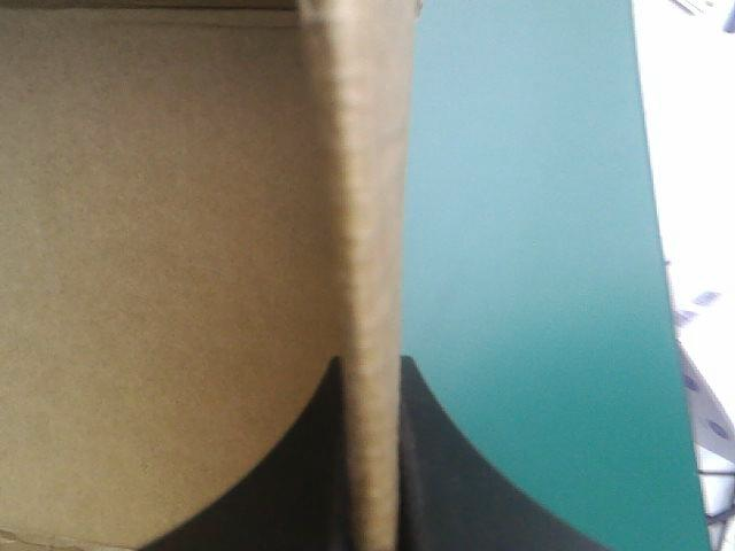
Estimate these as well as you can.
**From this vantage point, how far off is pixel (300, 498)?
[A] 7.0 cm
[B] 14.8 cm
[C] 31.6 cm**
A

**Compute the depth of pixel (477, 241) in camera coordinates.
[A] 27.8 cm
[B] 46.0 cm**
A

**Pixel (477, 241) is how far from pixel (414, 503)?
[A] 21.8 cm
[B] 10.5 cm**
A

